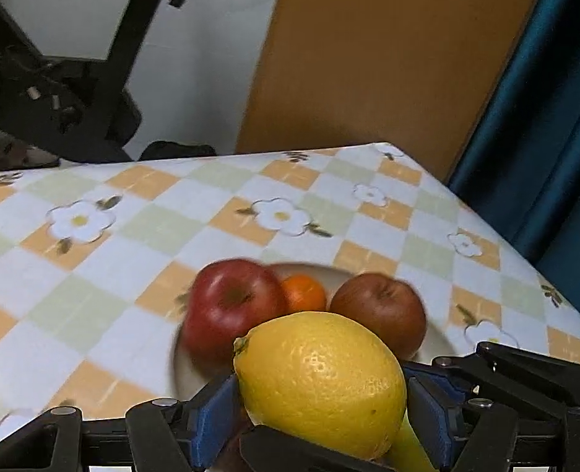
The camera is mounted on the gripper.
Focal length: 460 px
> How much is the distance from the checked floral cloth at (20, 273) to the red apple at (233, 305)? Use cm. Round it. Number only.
17
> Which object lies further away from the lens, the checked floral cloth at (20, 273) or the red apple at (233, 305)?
checked floral cloth
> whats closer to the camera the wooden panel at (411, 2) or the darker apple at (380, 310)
darker apple
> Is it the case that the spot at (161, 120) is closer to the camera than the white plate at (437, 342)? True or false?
False
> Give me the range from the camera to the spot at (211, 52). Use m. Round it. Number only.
1.11
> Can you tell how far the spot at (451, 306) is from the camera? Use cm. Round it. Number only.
38
